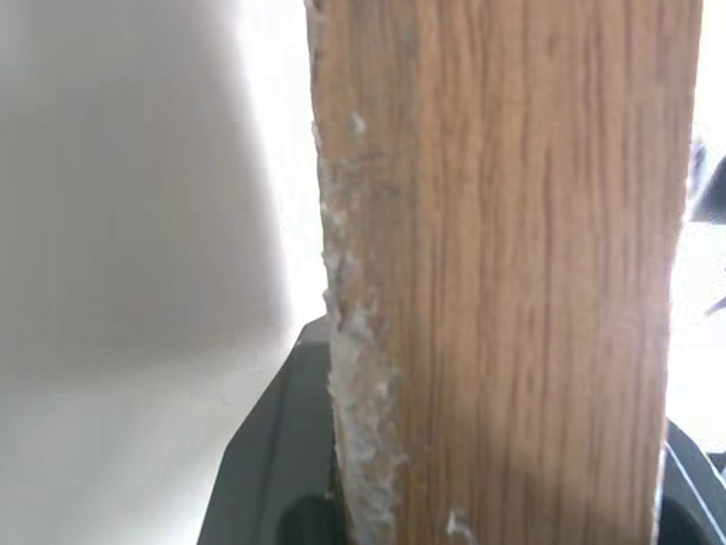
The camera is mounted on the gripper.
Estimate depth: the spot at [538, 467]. about 54 mm
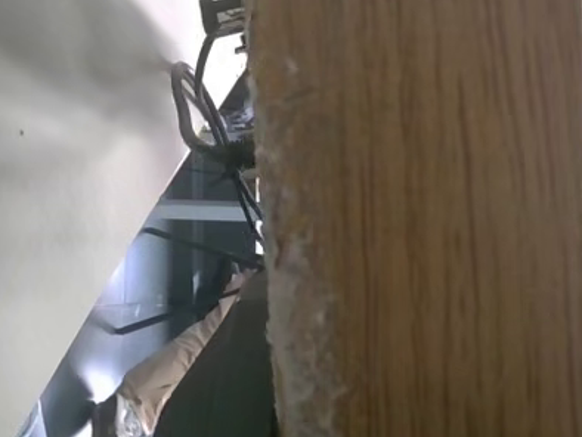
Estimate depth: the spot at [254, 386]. about 68 mm
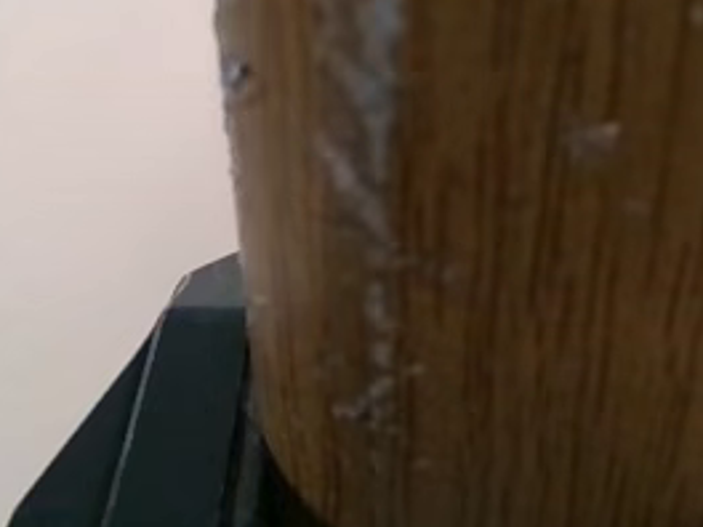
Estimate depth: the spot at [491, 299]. about 52 mm
